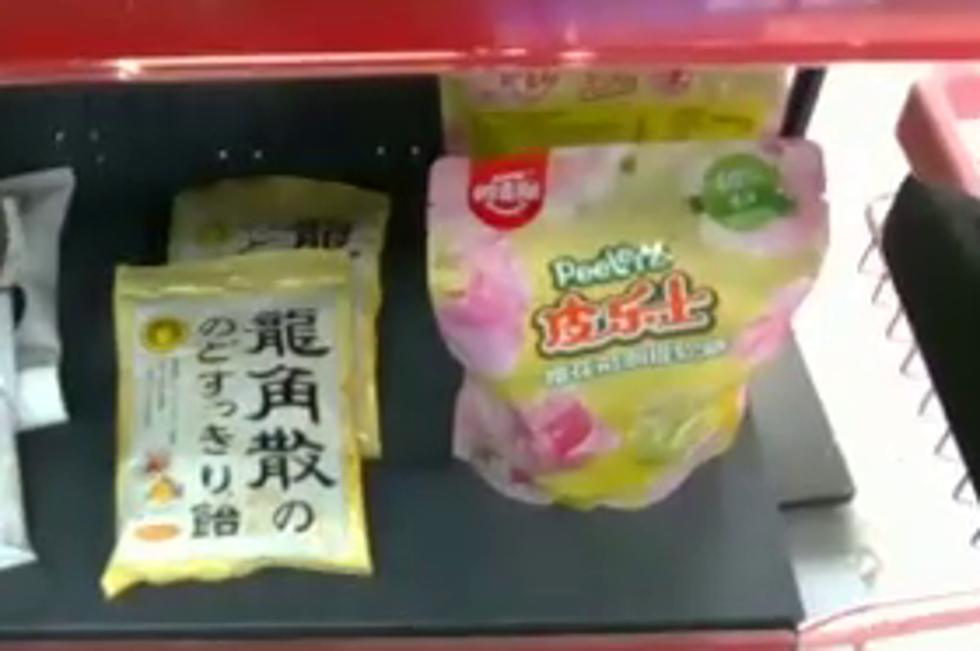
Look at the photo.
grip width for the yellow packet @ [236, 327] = 118 millimeters
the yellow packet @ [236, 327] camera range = 632 millimeters
